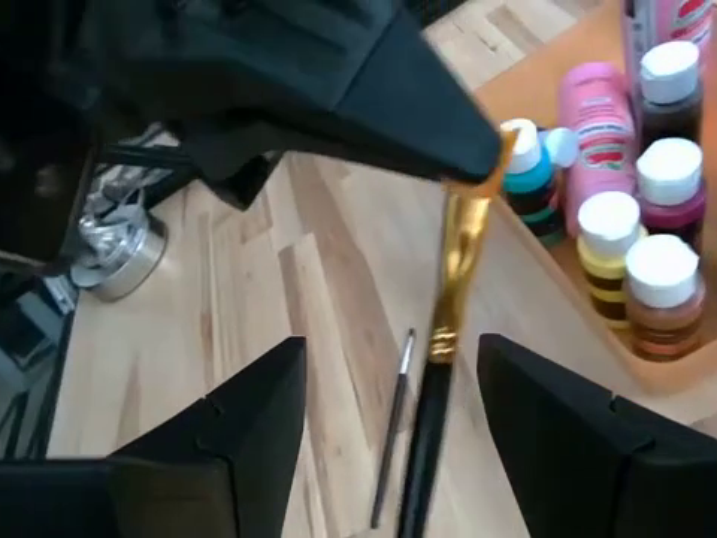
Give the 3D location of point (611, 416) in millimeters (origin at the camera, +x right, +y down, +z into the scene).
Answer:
(35, 21, 68)

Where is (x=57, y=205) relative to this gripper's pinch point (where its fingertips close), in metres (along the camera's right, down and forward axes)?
(-0.089, -0.035, 0.017)

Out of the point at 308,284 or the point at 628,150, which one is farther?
the point at 308,284

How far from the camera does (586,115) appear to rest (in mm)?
337

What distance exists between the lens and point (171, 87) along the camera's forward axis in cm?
10.1

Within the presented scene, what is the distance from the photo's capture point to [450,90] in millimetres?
106

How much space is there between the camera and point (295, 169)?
0.56 metres

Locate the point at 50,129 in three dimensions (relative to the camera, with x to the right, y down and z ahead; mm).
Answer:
(-77, -35, 119)

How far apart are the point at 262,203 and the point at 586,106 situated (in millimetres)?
352

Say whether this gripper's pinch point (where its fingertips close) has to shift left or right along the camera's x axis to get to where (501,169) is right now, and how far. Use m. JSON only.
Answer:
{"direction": "right", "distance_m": 0.023}

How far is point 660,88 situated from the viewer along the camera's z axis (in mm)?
273

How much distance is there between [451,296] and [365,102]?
48 mm

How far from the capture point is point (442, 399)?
11.7 cm

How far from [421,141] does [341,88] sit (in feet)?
0.07

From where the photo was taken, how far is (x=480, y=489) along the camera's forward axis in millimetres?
293

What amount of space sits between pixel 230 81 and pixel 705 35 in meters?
0.32

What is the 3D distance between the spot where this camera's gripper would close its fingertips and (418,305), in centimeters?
27.7

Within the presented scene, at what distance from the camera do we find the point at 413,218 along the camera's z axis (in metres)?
0.44

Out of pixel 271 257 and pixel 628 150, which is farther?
pixel 271 257

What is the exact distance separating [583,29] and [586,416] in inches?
14.91

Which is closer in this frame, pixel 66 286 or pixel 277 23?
pixel 277 23

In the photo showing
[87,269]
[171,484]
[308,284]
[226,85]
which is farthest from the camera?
[87,269]

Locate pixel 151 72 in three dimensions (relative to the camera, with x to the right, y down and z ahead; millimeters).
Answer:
(-42, -40, 97)

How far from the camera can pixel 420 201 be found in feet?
1.45

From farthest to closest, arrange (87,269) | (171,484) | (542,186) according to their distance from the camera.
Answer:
(87,269), (542,186), (171,484)

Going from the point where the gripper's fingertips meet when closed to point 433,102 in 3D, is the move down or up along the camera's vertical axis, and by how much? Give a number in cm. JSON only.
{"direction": "up", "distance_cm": 5.4}

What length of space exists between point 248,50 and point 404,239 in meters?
0.34
